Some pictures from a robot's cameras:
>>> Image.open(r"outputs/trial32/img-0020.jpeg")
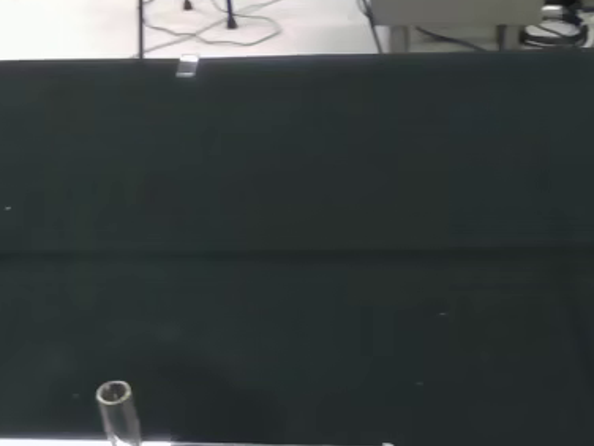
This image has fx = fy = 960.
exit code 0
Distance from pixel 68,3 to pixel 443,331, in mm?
2336
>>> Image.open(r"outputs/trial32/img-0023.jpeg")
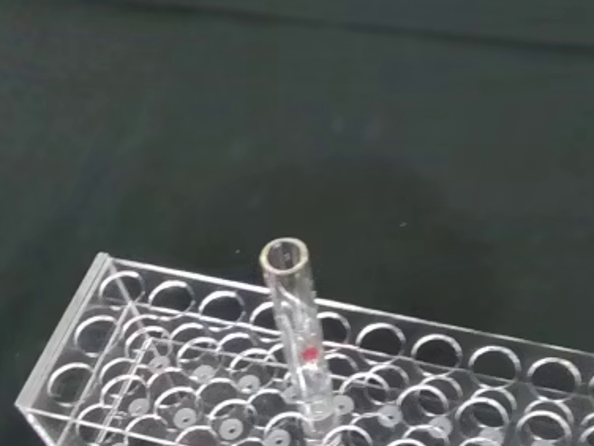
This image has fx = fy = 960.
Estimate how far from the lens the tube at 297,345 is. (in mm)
356
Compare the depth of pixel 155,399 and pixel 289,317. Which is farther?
pixel 155,399
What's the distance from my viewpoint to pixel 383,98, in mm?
589
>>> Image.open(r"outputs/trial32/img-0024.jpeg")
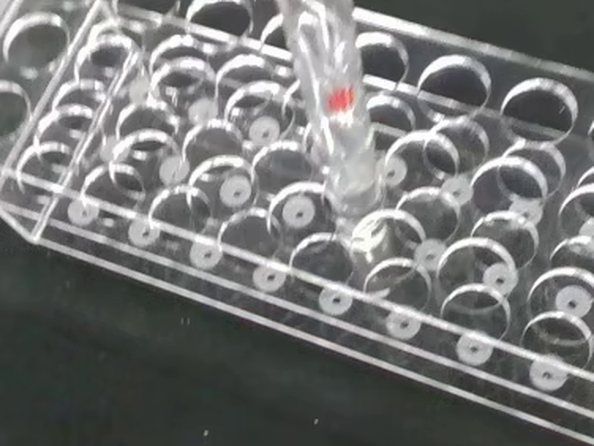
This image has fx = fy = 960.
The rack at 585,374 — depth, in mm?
288
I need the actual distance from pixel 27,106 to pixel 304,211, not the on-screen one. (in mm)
93
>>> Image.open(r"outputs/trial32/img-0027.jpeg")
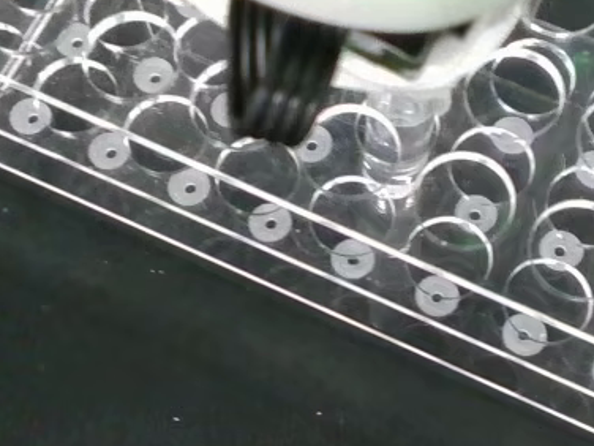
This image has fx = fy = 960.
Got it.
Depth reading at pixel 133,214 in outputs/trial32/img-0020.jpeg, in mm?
852
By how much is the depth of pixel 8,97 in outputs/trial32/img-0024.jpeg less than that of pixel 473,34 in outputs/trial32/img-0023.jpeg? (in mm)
321
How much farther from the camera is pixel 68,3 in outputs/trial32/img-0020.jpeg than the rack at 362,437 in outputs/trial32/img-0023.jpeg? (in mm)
2380
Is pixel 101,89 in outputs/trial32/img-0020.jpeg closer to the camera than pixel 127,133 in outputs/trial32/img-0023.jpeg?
No.
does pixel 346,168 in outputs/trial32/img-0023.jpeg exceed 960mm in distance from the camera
No.
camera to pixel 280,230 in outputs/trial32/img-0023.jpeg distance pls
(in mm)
533
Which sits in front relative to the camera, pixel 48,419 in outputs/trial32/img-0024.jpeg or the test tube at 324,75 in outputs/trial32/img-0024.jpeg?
test tube at 324,75 in outputs/trial32/img-0024.jpeg
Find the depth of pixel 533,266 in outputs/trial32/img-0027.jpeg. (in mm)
245
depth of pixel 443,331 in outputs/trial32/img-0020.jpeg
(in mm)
712
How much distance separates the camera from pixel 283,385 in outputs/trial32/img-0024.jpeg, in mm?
308
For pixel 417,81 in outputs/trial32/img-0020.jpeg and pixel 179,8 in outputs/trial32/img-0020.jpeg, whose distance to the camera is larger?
pixel 179,8 in outputs/trial32/img-0020.jpeg
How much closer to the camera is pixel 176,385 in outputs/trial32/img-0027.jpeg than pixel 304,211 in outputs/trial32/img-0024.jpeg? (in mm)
85
